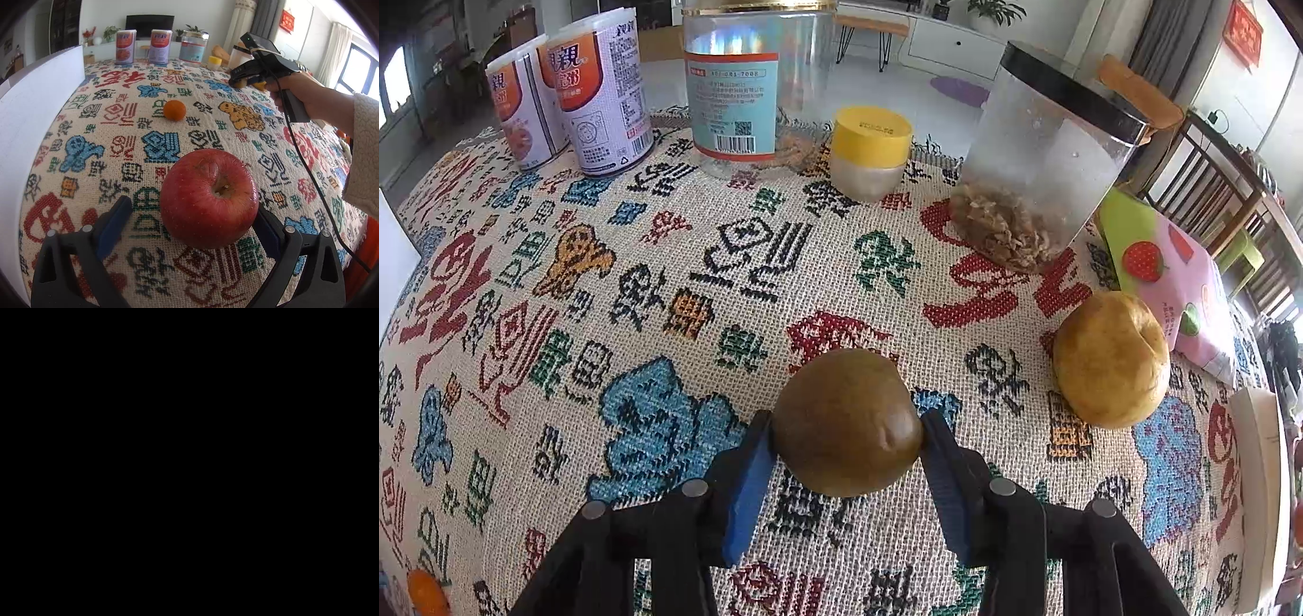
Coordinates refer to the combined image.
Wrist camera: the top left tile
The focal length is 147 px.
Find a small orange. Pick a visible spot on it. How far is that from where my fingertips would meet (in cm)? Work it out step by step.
Where the fingertips would meet: pixel (187, 194), depth ≈ 13.1 cm
Small orange: pixel (174, 110), depth ≈ 18.5 cm
Forward = object depth − fingertip depth = 18.5 − 13.1 = 5.4 cm
Right of the fingertips ≈ -1.7 cm
Down from the fingertips ≈ -9.5 cm
Total distance = √(forward² + right² + down²) = √(5.4² + (-1.7)² + (-9.5)²) = 11.1 cm
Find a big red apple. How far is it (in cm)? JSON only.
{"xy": [209, 199], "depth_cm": 7.7}
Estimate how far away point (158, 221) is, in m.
0.108
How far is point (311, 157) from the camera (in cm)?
21.7
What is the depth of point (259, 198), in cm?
13.8
